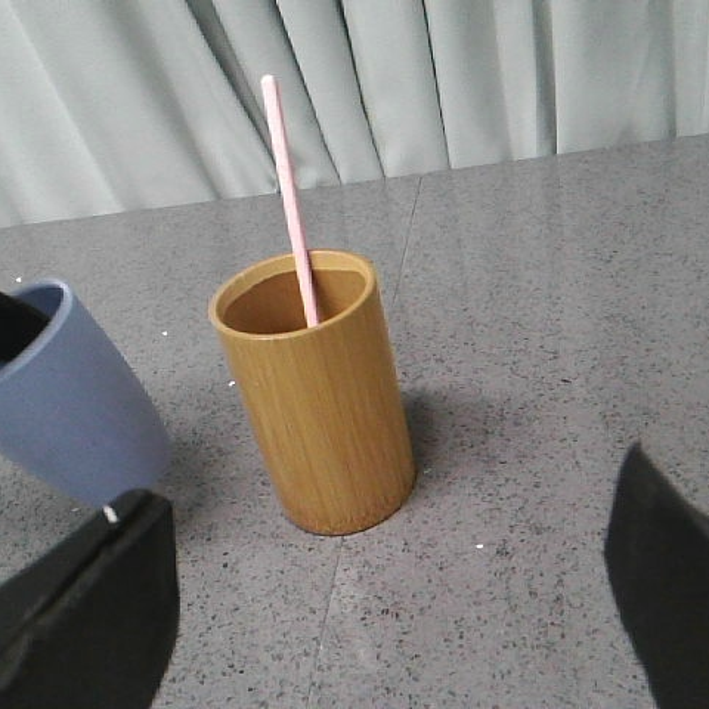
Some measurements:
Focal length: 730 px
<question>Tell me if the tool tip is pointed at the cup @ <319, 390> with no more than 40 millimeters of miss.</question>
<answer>no</answer>
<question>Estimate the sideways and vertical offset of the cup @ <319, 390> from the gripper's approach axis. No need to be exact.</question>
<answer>left by 3 centimeters; down by 7 centimeters</answer>
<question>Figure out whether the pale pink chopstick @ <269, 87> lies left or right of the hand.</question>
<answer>left</answer>
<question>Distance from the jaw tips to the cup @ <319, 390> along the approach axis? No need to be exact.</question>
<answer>20 centimeters</answer>
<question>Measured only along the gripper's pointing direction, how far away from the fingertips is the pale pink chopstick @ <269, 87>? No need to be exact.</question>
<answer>28 centimeters</answer>
